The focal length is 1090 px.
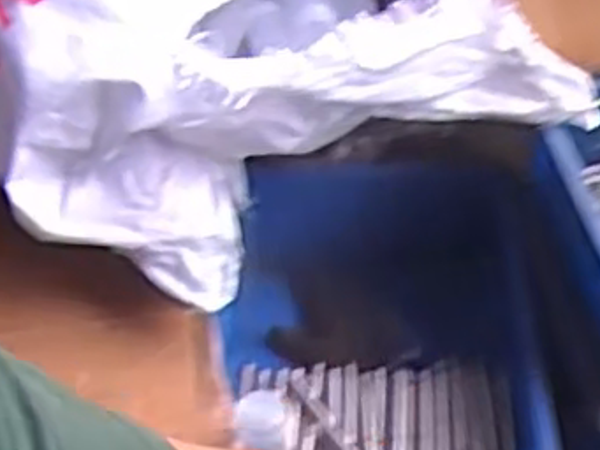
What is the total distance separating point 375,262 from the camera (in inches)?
45.53

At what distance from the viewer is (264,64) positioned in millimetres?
833

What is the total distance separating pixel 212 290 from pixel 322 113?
0.615ft

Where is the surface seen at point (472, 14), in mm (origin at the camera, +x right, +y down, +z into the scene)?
(139, -170, 875)

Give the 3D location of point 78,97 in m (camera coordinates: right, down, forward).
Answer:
(-0.183, -0.105, 0.899)

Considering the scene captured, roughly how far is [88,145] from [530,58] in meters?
0.384

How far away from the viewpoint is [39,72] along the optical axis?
2.977 ft

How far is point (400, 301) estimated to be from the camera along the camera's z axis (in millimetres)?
1151

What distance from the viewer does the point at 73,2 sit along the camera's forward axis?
913 millimetres

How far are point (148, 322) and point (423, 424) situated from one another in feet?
0.913

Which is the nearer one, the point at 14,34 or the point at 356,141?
the point at 14,34

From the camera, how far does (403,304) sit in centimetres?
115.0

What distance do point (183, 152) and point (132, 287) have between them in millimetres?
158

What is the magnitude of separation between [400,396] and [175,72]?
0.397 metres

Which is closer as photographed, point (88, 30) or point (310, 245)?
point (88, 30)

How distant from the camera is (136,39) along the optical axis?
89.5 cm

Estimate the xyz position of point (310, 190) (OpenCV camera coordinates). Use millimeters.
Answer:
(11, -37, 1162)

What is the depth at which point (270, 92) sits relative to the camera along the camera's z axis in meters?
0.869

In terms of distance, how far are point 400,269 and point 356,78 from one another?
0.331m

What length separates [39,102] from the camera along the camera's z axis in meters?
0.902
